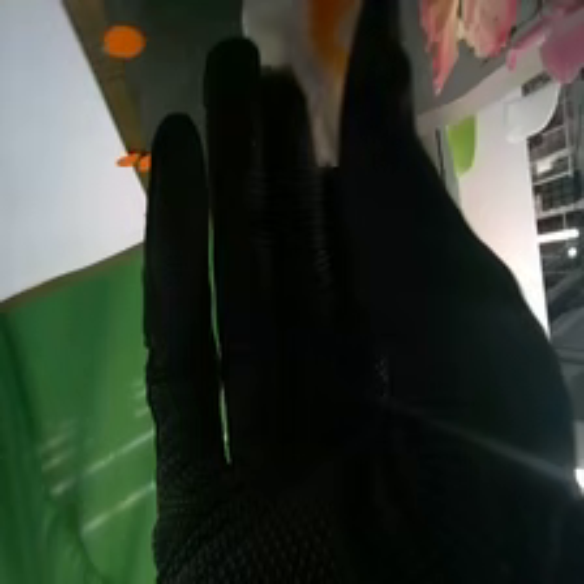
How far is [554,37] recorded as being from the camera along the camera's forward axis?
0.178m

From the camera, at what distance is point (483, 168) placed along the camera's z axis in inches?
113.20

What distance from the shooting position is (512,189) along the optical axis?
9.309 feet

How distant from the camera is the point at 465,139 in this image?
290.1cm
